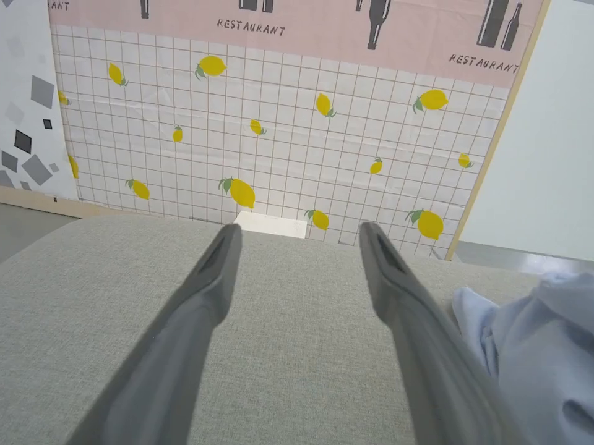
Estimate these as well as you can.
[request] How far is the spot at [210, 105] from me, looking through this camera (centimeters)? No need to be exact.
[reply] 84
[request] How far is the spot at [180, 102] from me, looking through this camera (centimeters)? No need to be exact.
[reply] 84
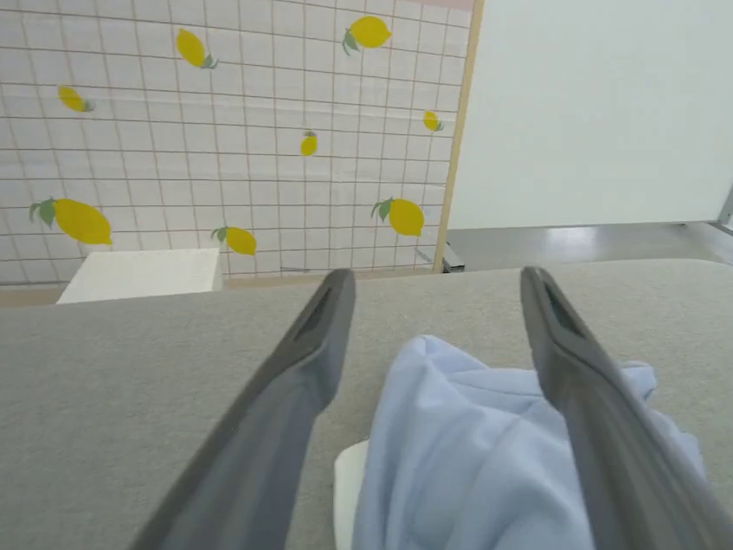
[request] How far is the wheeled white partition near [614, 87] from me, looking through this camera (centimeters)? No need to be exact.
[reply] 105
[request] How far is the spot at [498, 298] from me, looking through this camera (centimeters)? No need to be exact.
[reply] 40
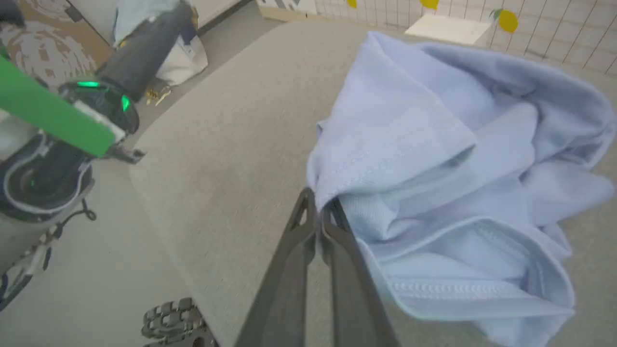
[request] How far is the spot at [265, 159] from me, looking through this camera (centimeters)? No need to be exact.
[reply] 29
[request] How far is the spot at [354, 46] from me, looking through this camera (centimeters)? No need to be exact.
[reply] 36
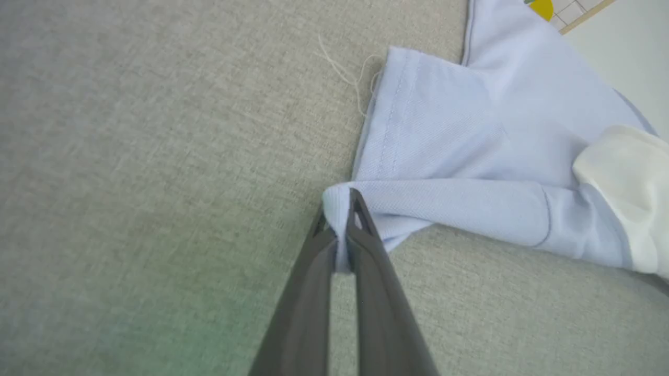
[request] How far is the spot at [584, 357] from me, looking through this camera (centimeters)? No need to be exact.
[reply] 15
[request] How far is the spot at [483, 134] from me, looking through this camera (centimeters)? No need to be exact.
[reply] 15
